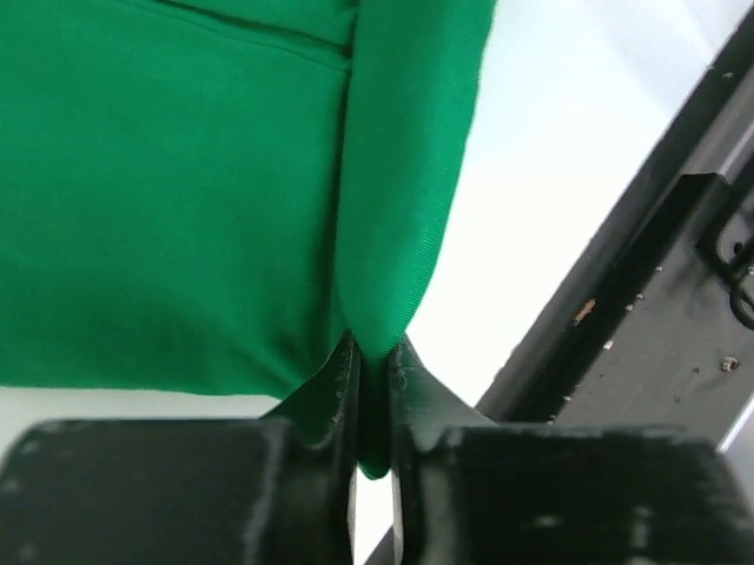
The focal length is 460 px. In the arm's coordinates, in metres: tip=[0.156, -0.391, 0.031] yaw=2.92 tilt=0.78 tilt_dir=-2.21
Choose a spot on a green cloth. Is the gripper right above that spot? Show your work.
Green cloth: pixel (389, 212)
Going straight down, the gripper lands at: (356, 326)
Error right in the picture ≈ 0.002 m
Error up in the picture ≈ 0.041 m
Picture right, in the arm's axes = (cos(yaw), sin(yaw)) = (cos(2.92), sin(2.92)) = (-0.976, 0.220)
Picture up, in the arm's axes = (-sin(yaw), cos(yaw)) = (-0.220, -0.976)
Move = error right × picture right + error up × picture up = 0.002 × (-0.976, 0.220) + 0.041 × (-0.220, -0.976) = (-0.011, -0.040) m
Goal = tip + move = (0.156, -0.391) + (-0.011, -0.040) = (0.145, -0.431) m
Length of the move = √((-0.011)² + (-0.040)²) = 0.041 m
Lined up (within 0.02 m)? 0.041 ≥ 0.02, so no
